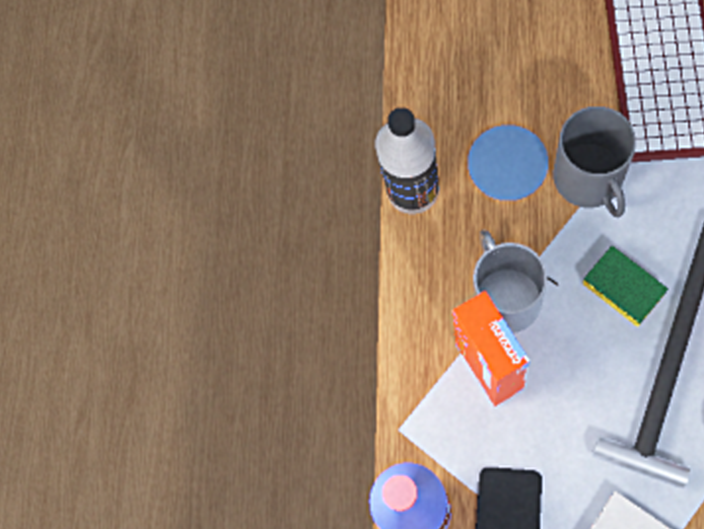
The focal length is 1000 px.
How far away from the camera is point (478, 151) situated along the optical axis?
1.296 metres

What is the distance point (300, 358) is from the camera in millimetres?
2181

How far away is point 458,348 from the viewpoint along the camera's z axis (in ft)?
4.001

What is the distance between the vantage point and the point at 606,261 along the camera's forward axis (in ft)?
3.971

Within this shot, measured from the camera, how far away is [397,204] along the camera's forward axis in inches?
49.95

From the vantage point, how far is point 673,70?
1283 millimetres

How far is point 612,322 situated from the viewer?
121.2 cm

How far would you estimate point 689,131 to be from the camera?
1259 millimetres

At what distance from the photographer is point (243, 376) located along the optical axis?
7.168 ft
